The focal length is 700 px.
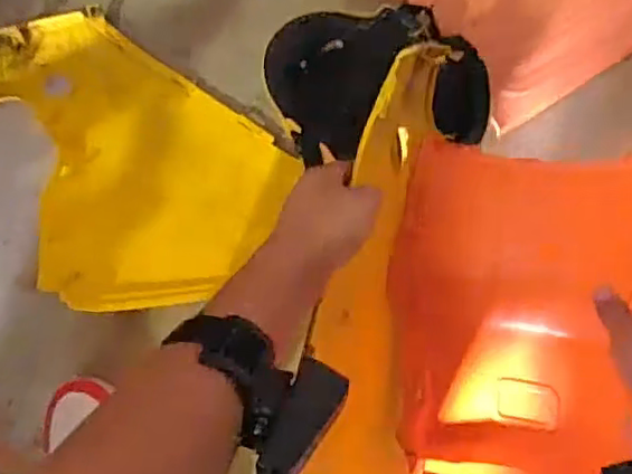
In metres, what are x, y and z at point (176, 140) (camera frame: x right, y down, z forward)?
(-0.176, -0.124, 0.896)

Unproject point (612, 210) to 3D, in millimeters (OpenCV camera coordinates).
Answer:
(257, -23, 582)

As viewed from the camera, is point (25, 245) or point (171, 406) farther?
point (25, 245)

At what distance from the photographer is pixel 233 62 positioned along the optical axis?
0.962m

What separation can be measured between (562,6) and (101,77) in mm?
618

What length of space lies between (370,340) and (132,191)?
1.291 ft

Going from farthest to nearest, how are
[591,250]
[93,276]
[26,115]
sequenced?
[26,115] → [93,276] → [591,250]

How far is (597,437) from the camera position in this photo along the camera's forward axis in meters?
0.611

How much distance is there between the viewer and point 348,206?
0.495 m

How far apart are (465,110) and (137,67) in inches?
17.35

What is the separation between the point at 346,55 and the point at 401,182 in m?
0.238

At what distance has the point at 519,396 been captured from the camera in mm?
648

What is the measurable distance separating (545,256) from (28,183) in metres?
0.622

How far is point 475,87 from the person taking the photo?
77.0cm

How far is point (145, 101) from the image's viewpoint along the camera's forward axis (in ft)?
2.996

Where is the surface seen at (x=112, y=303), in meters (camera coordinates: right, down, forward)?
(-0.226, 0.073, 0.808)

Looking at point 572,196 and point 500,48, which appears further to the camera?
point 500,48

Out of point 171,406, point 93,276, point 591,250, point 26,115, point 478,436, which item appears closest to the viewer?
point 171,406

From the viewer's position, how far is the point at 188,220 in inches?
33.66

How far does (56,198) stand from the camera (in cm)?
84.6

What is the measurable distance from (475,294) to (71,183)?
1.643 ft

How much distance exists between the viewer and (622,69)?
1.114 metres

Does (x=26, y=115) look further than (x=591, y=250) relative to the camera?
Yes
